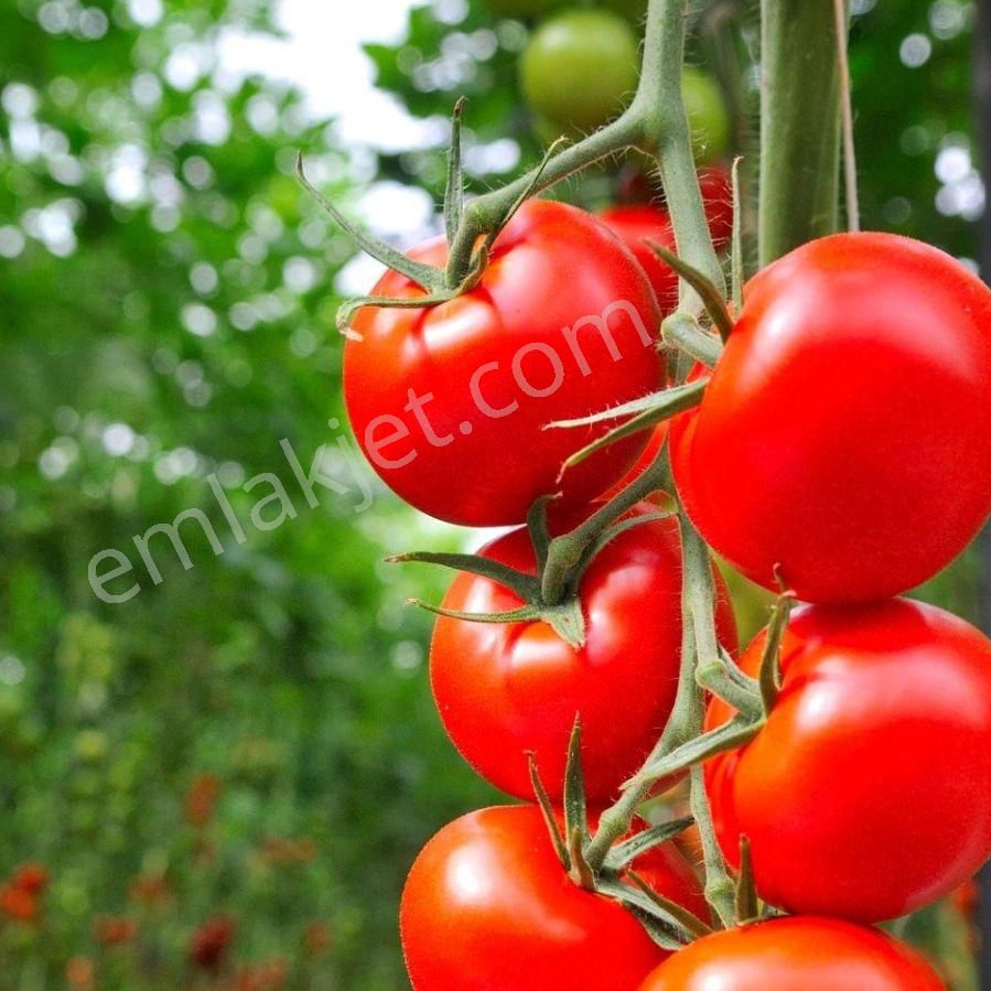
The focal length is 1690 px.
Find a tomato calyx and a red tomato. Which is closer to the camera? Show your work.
Tomato calyx: pixel (553, 559), depth ≈ 33.9 cm
Red tomato: pixel (855, 420), depth ≈ 29.6 cm
Compare the depths: 29.6 < 33.9
Closer: red tomato
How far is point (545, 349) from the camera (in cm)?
34.0
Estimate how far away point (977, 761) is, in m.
0.299
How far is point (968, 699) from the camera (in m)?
0.301
